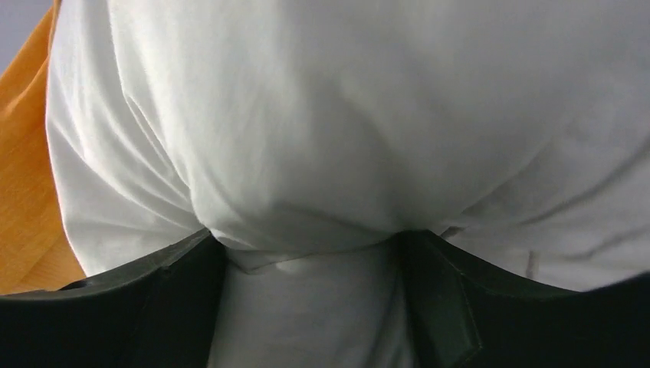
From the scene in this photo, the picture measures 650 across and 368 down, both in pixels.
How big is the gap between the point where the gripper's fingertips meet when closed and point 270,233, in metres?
0.043

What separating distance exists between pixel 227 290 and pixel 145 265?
0.039 m

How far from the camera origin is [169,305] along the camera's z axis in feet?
0.288

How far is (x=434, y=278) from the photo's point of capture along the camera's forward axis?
0.099 meters

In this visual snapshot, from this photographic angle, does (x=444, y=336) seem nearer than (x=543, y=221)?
Yes

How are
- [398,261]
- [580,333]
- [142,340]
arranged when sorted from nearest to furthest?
[580,333], [142,340], [398,261]

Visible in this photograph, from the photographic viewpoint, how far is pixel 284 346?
10.8 centimetres

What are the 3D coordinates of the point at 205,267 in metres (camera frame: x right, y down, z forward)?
(-0.042, 0.028, 0.111)

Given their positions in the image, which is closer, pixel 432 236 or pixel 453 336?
pixel 453 336

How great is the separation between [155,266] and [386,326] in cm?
7.8

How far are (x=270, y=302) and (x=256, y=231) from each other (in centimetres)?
2.5

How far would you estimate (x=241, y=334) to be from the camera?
11.0 cm

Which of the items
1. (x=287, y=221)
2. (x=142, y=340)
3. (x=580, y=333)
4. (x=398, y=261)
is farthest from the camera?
(x=398, y=261)

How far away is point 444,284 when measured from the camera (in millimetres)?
91

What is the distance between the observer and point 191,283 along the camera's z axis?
3.99 inches

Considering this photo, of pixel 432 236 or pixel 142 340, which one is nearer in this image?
pixel 142 340

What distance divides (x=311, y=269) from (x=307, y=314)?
15 mm

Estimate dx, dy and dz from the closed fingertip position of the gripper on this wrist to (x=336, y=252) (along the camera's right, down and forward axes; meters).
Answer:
(0.007, 0.006, -0.032)

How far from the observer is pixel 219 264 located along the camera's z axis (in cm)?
12.4

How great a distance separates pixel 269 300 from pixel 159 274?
0.040m

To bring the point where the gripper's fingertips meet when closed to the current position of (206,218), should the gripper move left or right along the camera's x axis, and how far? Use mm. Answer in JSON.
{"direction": "left", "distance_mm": 36}

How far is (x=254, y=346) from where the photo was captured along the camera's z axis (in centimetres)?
10.8

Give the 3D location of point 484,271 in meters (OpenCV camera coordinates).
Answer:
(0.038, 0.022, 0.082)

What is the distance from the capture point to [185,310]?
97mm

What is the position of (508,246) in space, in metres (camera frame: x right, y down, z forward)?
(0.076, 0.028, 0.142)
